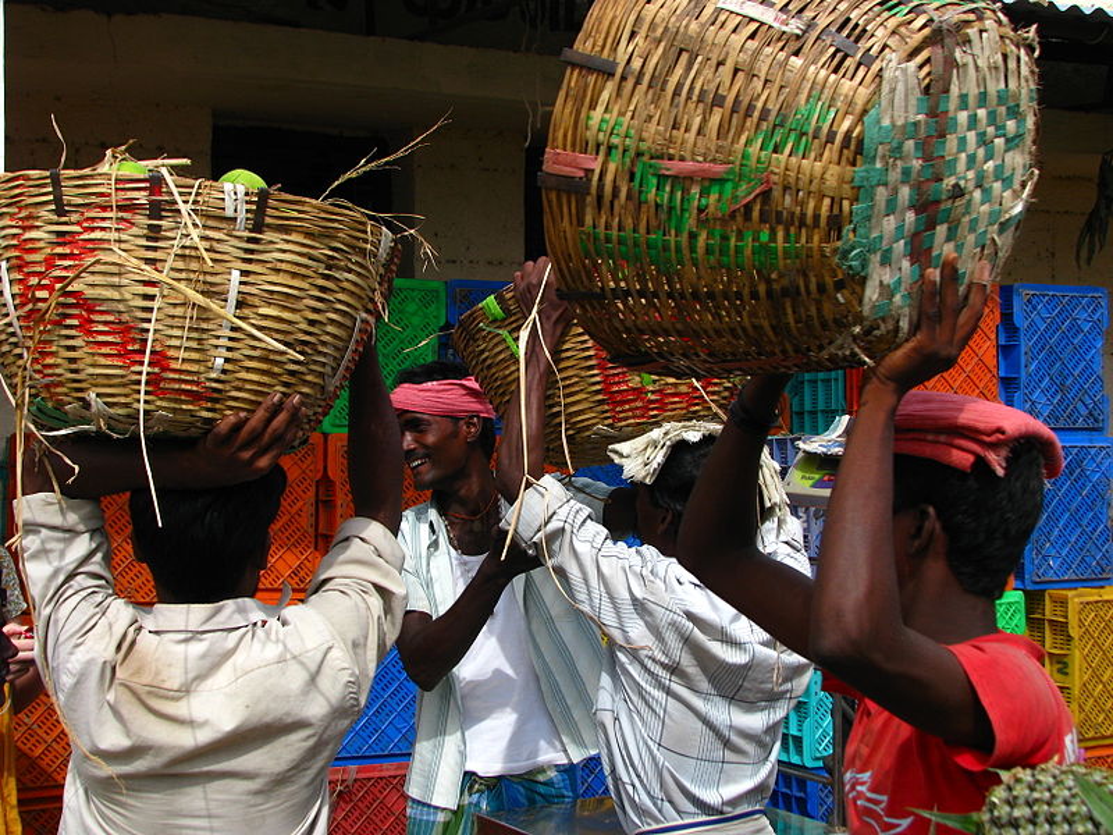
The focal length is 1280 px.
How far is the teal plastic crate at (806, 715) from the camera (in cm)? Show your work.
Endpoints: (814, 671), (805, 768)
True size ≈ 36.1 cm
Apparent size = √((814 − 805)² + (768 − 671)²) = 97 px
Depth = focal length × true size / apparent size = 1280 × 36.1 / 97 = 476.4 cm
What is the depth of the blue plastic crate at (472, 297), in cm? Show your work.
Endpoints: (452, 324), (510, 281)
True size ≈ 27.9 cm
Apparent size = √((510 − 452)² + (324 − 281)²) = 72 px
Depth = focal length × true size / apparent size = 1280 × 27.9 / 72 = 496.0 cm
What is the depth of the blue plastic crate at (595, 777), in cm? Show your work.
Endpoints: (594, 756), (594, 797)
True size ≈ 14.4 cm
Apparent size = 797 − 756 = 41 px
Depth = focal length × true size / apparent size = 1280 × 14.4 / 41 = 449.6 cm
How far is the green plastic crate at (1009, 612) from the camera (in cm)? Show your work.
Endpoints: (1012, 589), (1012, 633)
True size ≈ 17.4 cm
Apparent size = 633 − 589 = 44 px
Depth = focal length × true size / apparent size = 1280 × 17.4 / 44 = 506.2 cm
